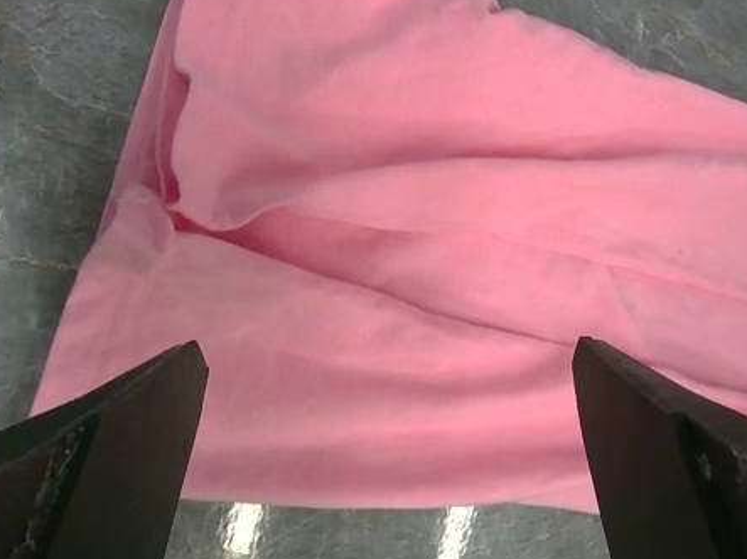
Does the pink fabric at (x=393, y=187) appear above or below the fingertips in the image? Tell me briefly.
The pink fabric at (x=393, y=187) appears above the fingertips in the image.
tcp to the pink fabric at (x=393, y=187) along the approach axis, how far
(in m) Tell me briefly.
Looking down the gripper's axis, the fingertips are behind the pink fabric at (x=393, y=187) by 0.105m.
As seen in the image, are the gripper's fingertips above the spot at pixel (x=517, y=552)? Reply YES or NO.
YES.
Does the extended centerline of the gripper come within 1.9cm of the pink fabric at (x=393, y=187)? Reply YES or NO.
NO
